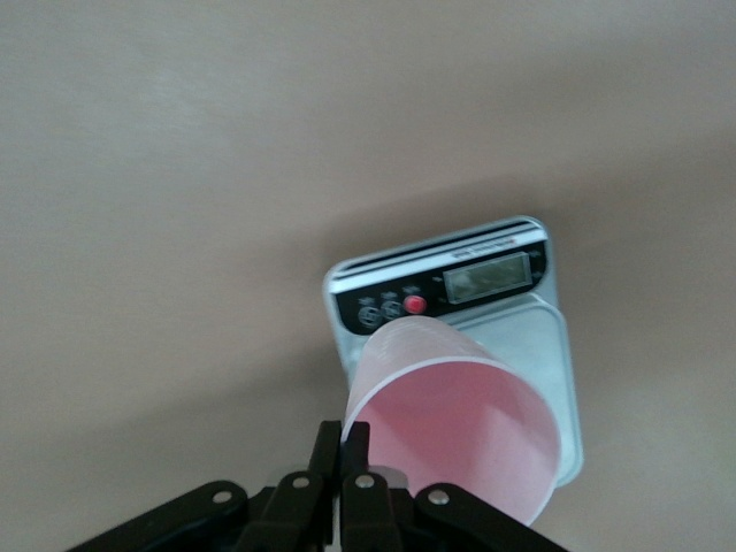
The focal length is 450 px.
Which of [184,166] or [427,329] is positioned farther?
[184,166]

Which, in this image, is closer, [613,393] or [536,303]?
[536,303]

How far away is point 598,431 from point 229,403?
30.0 cm

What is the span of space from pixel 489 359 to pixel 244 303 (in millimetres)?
185

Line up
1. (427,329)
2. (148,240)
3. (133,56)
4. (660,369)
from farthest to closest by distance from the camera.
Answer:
(660,369) → (148,240) → (133,56) → (427,329)

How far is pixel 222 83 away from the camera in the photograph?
10.13 inches

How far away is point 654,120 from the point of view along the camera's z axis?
305 millimetres

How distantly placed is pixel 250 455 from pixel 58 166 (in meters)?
0.228

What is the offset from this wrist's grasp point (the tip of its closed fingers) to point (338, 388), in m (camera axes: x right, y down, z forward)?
(-0.014, 0.016, 0.160)

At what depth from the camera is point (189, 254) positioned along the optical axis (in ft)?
0.923

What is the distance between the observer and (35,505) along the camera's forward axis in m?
0.312

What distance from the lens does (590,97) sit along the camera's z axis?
294 mm

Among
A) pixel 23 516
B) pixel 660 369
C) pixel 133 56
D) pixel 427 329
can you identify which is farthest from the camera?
pixel 660 369

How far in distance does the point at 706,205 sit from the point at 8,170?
1.521 ft

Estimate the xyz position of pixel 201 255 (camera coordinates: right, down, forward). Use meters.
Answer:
(-0.108, -0.016, 0.283)

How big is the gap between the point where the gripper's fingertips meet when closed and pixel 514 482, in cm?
7.3

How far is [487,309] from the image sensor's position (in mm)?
278

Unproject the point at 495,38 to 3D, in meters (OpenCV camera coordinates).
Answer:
(0.077, -0.150, 0.274)

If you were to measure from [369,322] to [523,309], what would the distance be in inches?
3.81

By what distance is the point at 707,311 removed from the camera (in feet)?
1.168

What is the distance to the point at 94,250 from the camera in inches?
10.69

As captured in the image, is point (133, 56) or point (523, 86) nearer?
point (133, 56)

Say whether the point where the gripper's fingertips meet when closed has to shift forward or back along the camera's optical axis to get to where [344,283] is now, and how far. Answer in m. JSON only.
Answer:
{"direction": "forward", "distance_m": 0.099}

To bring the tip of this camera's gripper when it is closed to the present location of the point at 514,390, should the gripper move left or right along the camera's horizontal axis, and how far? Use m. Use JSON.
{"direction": "right", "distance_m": 0.070}

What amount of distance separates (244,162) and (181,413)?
0.585ft

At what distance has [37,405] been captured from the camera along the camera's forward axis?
0.293 m

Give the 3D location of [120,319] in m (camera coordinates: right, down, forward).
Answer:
(-0.162, 0.025, 0.286)
